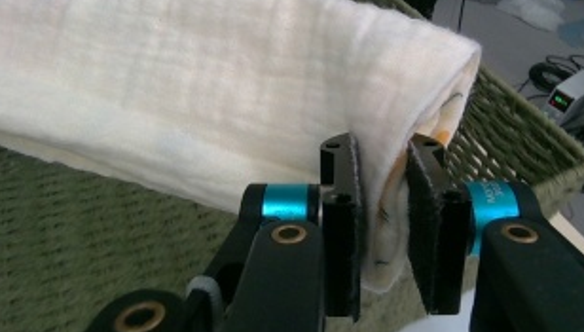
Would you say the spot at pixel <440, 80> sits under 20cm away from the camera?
yes
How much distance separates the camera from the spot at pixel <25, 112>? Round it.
The spot at pixel <25, 112> appears at a camera distance of 16cm.
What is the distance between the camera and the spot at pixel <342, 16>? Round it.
Along the camera's viewing axis, the spot at pixel <342, 16> is 14cm out.
